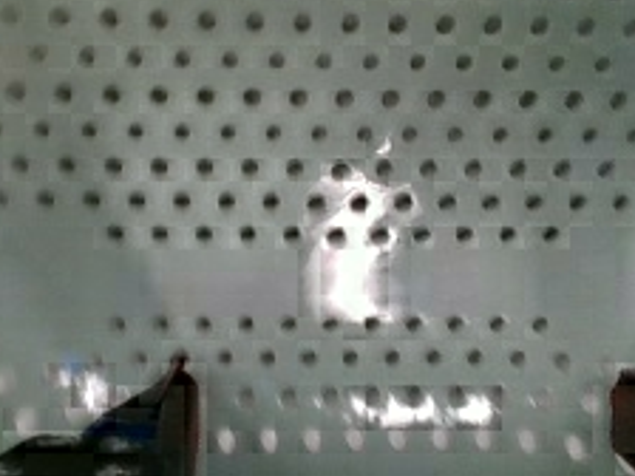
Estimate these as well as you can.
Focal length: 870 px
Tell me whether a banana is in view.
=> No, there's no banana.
How far back from the lens is the point located at <214, 165> (m)? A rough figure will do. Format: JSON
=> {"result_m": 0.18}
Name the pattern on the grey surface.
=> Rows of small round dots or holes
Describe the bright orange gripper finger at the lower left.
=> The gripper finger at the lower left is mostly dark, not bright orange.
Please tell me the depth of point <361, 415> as seen from the camera. (in m) A rough figure will do. Format: JSON
=> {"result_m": 0.19}
